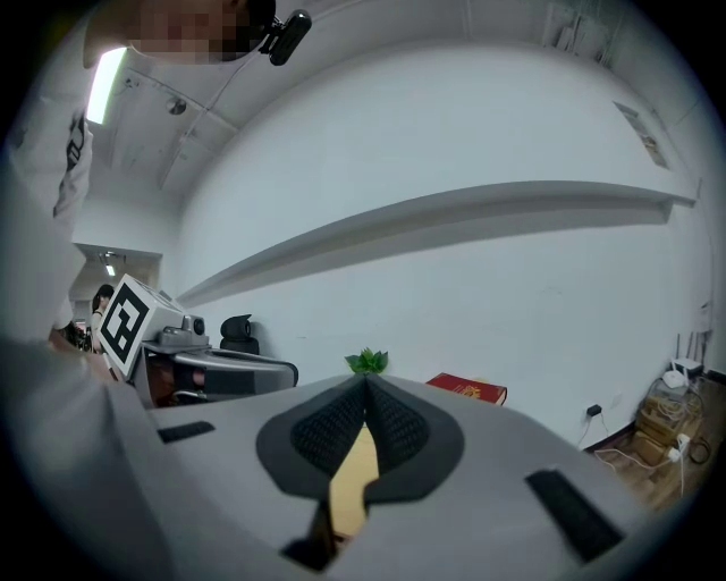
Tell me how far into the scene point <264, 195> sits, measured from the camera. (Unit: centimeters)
84.9 centimeters, roughly.
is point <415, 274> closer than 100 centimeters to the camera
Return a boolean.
True
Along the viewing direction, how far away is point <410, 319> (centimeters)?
73.6 centimeters, roughly.
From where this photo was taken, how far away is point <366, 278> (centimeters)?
Estimated at 80.8 centimeters.
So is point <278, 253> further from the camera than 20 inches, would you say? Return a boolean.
True
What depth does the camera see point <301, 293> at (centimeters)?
Maybe 94.0 centimeters.
